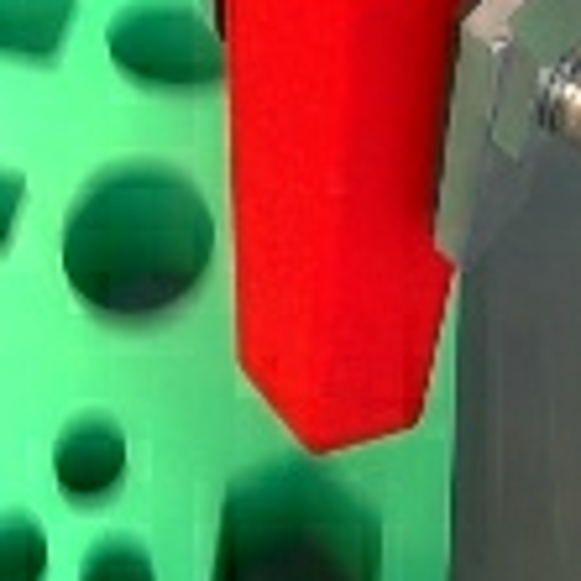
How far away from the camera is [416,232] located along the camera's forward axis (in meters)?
0.149

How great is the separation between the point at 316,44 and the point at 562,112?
3.7 cm

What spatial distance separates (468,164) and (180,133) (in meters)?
0.194

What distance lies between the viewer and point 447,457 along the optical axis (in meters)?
0.255

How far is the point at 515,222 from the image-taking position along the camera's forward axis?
359mm

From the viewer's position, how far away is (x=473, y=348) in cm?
33.1

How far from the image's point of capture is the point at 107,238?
0.315 metres

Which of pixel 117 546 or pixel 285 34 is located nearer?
pixel 285 34

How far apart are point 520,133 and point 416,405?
77 mm

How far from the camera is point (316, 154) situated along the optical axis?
0.136 metres

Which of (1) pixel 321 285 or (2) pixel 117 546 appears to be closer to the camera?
(1) pixel 321 285

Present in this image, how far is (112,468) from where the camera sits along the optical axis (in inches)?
10.55

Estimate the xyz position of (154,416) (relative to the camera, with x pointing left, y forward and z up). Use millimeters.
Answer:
(42, 256, -29)

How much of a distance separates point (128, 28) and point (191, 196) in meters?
0.074

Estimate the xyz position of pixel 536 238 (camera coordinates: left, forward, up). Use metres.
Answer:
(-0.108, 0.357, 0.017)

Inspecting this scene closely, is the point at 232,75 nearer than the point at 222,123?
Yes

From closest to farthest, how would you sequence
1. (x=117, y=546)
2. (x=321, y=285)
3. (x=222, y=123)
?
(x=321, y=285), (x=117, y=546), (x=222, y=123)

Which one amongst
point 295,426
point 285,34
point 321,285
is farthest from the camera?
point 295,426

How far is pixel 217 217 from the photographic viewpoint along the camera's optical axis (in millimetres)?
292

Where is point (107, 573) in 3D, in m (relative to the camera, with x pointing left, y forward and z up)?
(0.055, 0.246, -0.063)

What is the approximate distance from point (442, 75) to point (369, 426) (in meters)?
0.073

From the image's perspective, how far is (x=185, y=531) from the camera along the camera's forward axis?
0.241 metres

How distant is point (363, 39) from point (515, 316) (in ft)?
0.775
